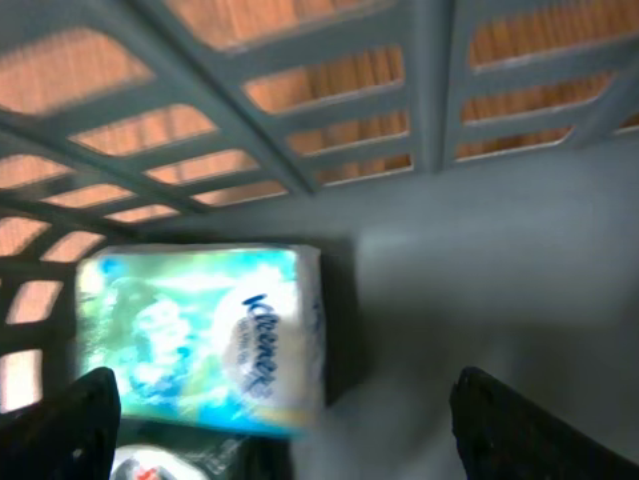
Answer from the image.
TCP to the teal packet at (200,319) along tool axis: 3.2 centimetres.
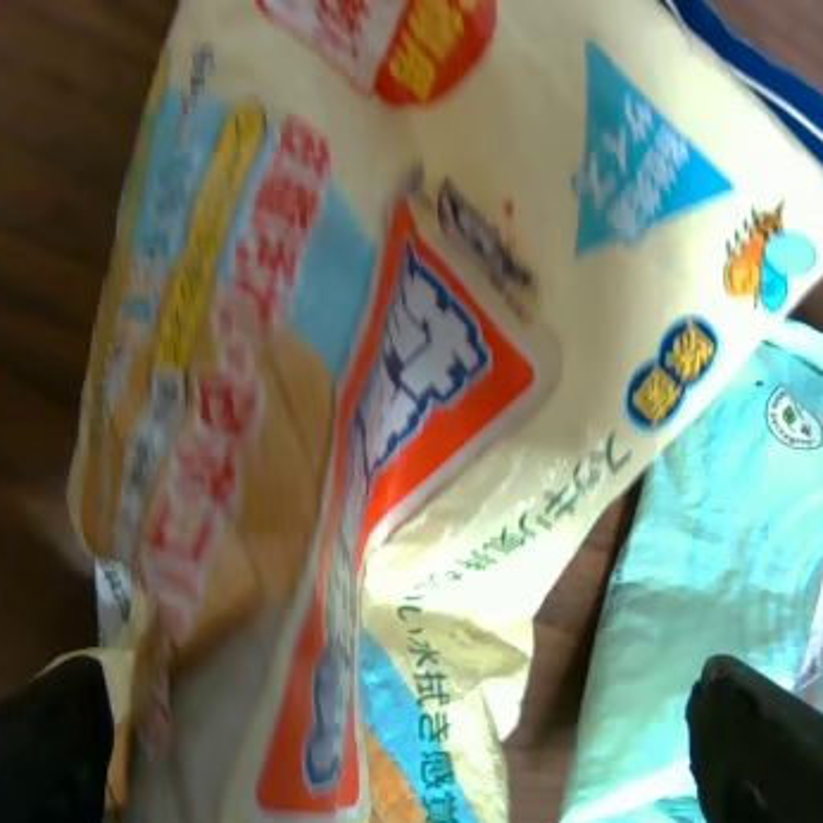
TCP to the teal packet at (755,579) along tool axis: 5.8 centimetres.
